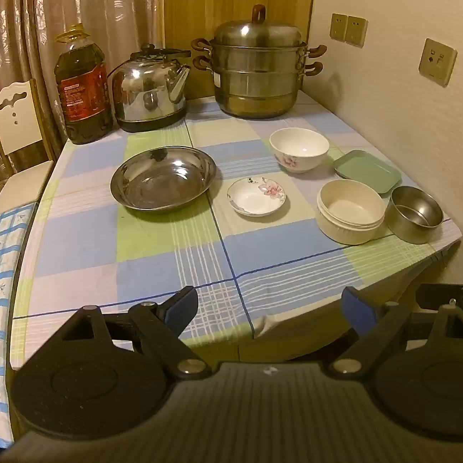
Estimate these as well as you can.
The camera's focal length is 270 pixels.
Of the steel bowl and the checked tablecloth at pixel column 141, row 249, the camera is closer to the checked tablecloth.
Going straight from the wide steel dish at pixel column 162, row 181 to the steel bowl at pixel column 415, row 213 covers 52 centimeters.
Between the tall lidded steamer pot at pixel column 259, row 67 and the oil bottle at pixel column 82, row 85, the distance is 49 centimeters.
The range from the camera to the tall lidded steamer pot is 62 centimeters.
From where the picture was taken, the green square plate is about 58 centimeters away.
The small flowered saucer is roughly 10 centimeters across.
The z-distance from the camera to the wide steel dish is 51 centimeters.
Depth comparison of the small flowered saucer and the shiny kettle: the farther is the shiny kettle.
